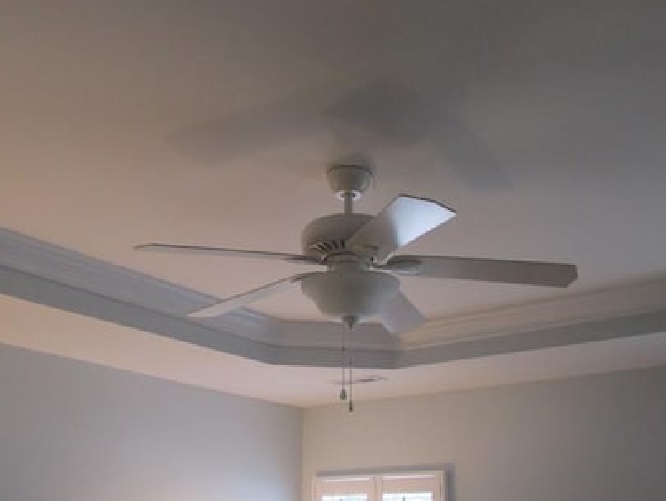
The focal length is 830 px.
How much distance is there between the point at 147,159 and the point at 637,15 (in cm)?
138

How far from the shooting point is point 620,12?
5.88 ft

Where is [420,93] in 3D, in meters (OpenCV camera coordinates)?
(0.22, -0.40, 2.10)

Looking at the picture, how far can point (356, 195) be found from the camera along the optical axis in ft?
8.26

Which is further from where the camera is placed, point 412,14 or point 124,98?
point 124,98

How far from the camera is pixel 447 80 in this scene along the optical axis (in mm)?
2038

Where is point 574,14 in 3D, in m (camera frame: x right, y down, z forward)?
(0.52, -0.51, 1.80)

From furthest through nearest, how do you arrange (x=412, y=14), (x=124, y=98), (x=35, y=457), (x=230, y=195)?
(x=35, y=457), (x=230, y=195), (x=124, y=98), (x=412, y=14)

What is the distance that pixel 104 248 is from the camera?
124 inches

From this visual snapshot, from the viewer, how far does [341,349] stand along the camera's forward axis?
423 centimetres

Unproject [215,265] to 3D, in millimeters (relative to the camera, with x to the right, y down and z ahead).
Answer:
(-468, 59, 3284)

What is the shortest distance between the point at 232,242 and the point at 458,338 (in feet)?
4.84

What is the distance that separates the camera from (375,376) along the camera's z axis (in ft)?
14.3

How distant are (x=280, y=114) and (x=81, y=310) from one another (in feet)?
4.93

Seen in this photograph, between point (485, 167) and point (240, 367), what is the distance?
6.78 feet

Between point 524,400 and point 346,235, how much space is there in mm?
2620

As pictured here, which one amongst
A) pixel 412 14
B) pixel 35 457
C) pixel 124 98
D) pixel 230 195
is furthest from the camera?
pixel 35 457

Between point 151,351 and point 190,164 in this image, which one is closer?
point 190,164

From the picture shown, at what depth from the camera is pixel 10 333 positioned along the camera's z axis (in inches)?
137

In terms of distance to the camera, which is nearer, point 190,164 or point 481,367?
point 190,164

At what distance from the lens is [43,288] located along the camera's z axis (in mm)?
3140

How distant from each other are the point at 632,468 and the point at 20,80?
333cm

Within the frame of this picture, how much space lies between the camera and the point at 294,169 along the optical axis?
2.51 metres
